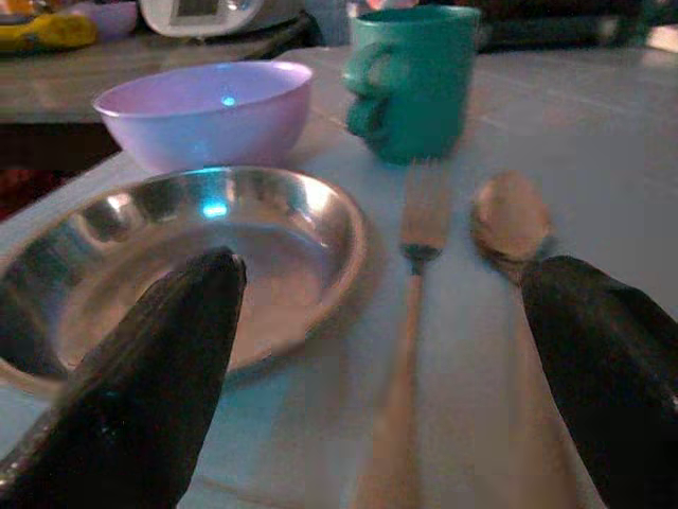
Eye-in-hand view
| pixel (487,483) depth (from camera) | 12 centimeters |
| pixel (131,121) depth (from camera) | 23 centimeters |
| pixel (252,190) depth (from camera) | 24 centimeters |
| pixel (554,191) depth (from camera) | 26 centimeters |
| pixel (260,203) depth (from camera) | 24 centimeters |
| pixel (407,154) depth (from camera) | 30 centimeters |
